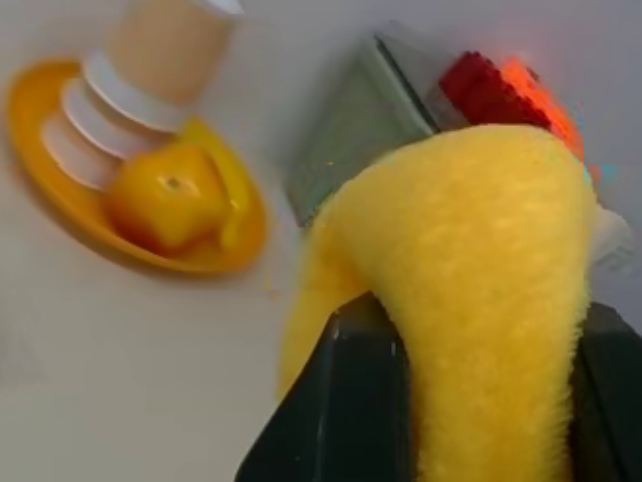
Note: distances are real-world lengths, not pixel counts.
1. Let me check the distance from the point at 482,422 to the point at 421,75.
59.1 cm
2. Let me check the distance from the point at 376,181 to the point at 562,392.
3.8 cm
3. Let me check the distance from the point at 96,179 to the point at 468,218.
45.3 cm
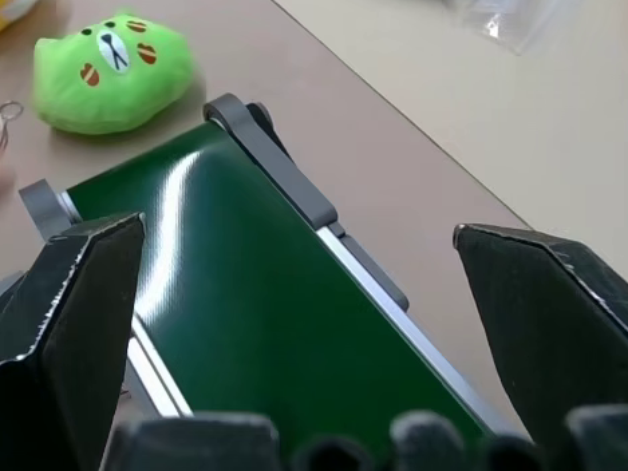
4. Let me check the distance from the point at 186,293 to the point at 312,311.
5.0 cm
5. Let me check the distance from the point at 54,212 to the point at 525,119.
30.0 cm
6. Let me check the distance from the point at 367,83 to the point at 131,202.
21.2 cm
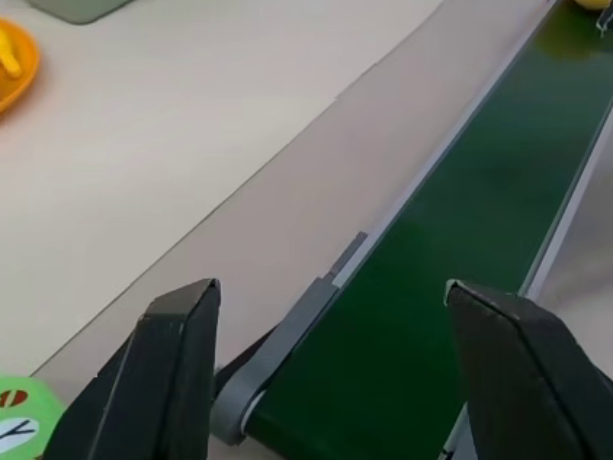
7. Let me check the distance from the point at 180,179 to the point at 512,347.
40.2 cm
8. Let me check the distance from the point at 193,286 to the point at 528,356.
5.2 cm
9. Let me check the distance from the point at 369,189 to the point at 337,100.
12.3 cm
